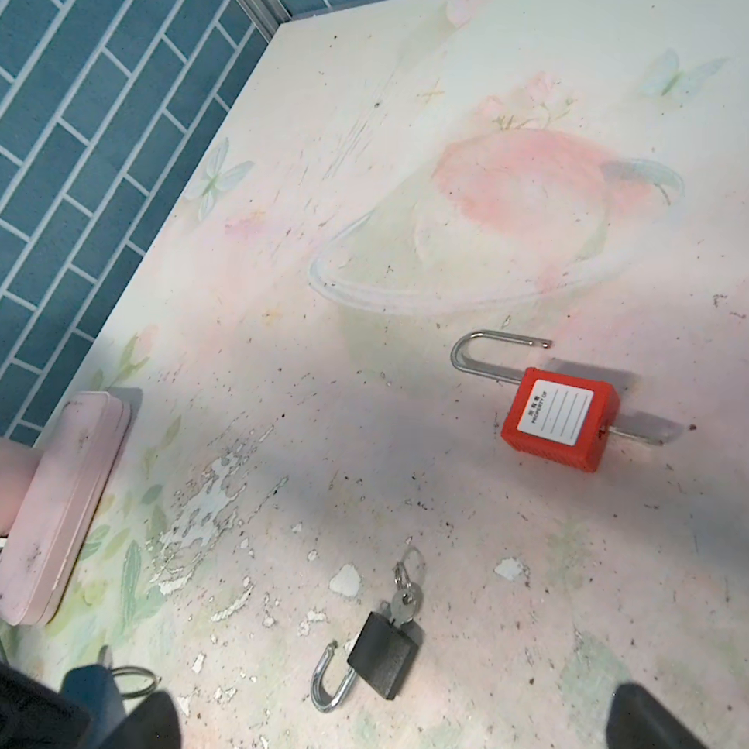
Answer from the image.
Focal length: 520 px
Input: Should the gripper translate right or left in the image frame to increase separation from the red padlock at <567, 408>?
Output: left
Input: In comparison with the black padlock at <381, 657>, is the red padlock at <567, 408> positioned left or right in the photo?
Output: right
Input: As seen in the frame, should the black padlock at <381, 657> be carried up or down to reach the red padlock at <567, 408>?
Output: up
